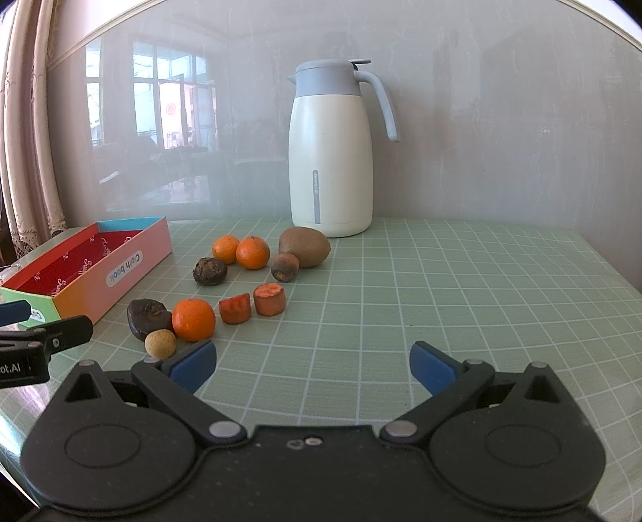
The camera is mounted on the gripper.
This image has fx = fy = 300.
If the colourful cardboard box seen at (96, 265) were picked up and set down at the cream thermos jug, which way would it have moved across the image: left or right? right
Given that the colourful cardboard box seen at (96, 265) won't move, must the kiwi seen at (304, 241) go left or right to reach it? left
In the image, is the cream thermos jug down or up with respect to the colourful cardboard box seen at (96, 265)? up
